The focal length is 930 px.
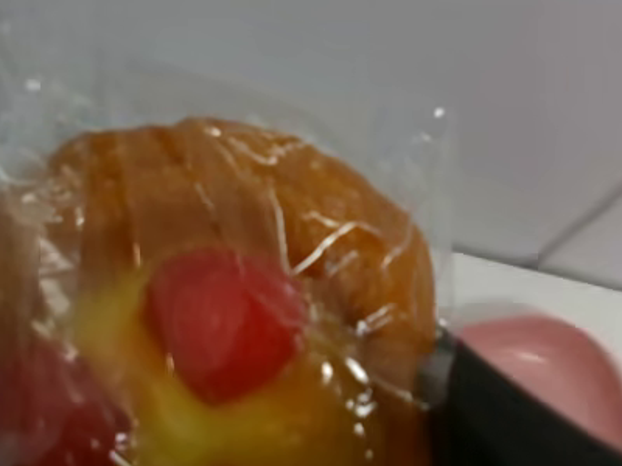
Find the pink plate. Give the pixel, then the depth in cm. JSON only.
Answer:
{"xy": [559, 367], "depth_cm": 44.0}

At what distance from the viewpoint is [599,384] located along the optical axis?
44.1cm

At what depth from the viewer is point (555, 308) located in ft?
1.488

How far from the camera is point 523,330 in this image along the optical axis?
44.4cm

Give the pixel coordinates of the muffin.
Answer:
(185, 379)

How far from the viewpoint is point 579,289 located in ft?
1.501

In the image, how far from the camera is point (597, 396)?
44.0 cm
